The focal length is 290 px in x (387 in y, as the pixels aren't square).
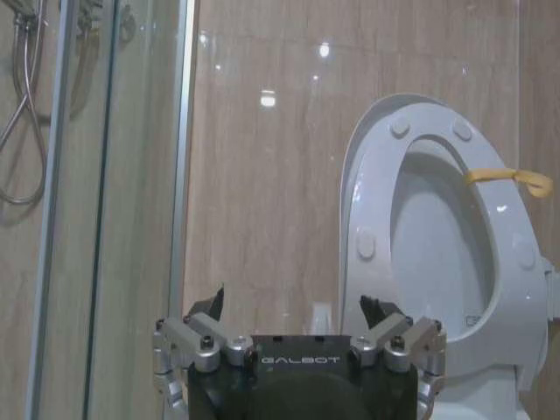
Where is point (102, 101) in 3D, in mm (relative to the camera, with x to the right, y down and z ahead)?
(-294, -138, 466)

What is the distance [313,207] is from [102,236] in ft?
1.875

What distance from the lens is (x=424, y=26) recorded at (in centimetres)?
92.8

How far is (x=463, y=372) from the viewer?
1.529 feet

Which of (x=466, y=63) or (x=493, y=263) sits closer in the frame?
(x=493, y=263)

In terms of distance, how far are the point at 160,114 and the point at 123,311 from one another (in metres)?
0.397

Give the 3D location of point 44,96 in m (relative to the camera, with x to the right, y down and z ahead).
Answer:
(-0.687, -0.254, 0.819)

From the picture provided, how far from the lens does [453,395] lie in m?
0.476

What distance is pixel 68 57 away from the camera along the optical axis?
0.424 meters

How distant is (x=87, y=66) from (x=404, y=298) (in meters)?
0.646

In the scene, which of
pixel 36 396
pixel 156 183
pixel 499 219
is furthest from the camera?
pixel 156 183

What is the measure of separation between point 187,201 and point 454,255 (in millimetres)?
694

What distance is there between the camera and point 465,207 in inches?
23.62

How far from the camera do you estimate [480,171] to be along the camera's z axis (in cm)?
56.1

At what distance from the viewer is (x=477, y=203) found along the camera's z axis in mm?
572

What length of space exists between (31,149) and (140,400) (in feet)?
2.033

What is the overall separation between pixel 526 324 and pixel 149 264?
763 millimetres

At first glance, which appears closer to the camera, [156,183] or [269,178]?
[156,183]

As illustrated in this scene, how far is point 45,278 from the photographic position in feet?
1.196

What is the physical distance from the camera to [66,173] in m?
0.405

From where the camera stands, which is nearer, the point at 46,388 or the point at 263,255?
the point at 46,388

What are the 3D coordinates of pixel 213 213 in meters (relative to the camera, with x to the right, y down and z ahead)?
(-0.202, 0.002, 0.842)

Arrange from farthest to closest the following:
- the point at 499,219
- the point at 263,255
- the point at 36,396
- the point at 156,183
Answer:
1. the point at 263,255
2. the point at 156,183
3. the point at 499,219
4. the point at 36,396
